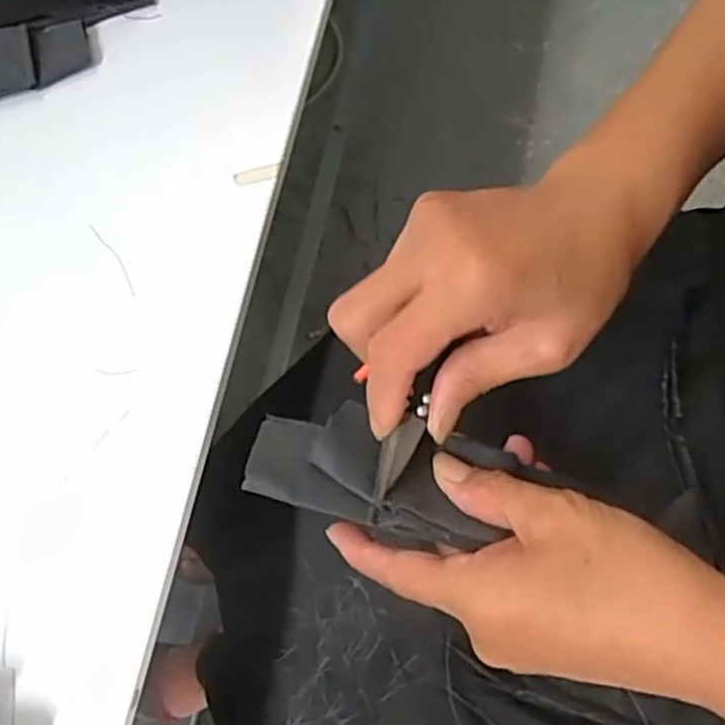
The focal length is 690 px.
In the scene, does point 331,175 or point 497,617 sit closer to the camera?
point 497,617

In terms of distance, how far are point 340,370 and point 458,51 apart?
3.339 ft

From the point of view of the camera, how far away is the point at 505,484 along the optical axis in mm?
264

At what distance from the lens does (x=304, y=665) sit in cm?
47.1

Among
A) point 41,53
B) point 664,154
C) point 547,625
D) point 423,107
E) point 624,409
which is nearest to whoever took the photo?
point 547,625

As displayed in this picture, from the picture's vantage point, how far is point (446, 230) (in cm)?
23.7

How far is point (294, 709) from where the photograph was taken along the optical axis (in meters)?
0.462

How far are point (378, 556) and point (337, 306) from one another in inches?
3.91

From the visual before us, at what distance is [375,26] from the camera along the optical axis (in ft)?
4.285

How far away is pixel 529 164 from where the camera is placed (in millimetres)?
1307

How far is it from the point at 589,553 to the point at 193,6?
43.1 centimetres

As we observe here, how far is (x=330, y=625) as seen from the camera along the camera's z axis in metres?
0.473

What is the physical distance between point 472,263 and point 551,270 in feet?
0.089

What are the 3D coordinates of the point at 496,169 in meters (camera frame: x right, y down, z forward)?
(0.237, -0.353, 1.299)

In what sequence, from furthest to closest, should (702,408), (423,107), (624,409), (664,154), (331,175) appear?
(423,107) → (331,175) → (624,409) → (702,408) → (664,154)

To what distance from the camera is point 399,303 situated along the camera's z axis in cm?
23.8

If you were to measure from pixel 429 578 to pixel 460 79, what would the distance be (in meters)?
1.259

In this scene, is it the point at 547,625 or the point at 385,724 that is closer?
the point at 547,625

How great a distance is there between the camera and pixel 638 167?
0.266 m

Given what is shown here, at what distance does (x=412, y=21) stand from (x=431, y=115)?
0.183 metres

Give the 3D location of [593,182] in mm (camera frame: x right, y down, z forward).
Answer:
(83, -66, 266)

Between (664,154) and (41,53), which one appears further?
(41,53)

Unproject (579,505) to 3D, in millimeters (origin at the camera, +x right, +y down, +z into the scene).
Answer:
(71, 48, 243)
